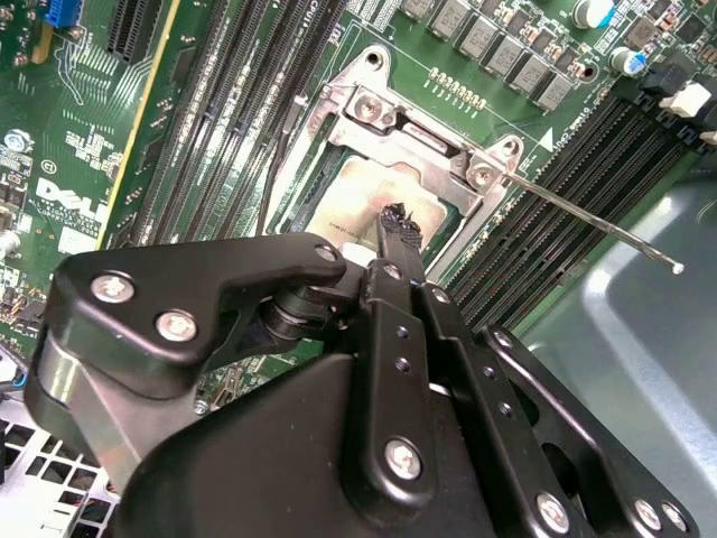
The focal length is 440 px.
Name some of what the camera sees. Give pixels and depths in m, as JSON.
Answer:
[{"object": "thin locking lever", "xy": [606, 228], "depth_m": 0.111}, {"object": "cpu", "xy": [364, 194], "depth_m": 0.157}]

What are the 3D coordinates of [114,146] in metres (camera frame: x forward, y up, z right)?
(0.153, 0.042, -0.084)

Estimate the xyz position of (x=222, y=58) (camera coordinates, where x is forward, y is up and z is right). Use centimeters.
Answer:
(13.6, 6.4, -4.2)

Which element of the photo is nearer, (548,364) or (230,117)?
(230,117)

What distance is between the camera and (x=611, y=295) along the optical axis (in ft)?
0.575

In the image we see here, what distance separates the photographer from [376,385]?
75 mm

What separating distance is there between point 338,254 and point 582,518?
0.077 meters

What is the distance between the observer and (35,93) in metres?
0.143

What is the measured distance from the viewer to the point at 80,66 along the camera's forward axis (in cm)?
13.9

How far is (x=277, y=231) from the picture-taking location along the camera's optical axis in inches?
6.64

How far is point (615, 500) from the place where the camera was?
8.2 cm

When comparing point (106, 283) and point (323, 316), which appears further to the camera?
point (323, 316)

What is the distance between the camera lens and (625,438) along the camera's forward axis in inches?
5.58

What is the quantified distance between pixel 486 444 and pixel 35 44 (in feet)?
0.506

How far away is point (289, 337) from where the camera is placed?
0.363 ft

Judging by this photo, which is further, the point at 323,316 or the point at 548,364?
the point at 548,364

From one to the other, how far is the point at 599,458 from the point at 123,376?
0.092m

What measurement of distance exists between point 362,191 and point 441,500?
10.9 centimetres
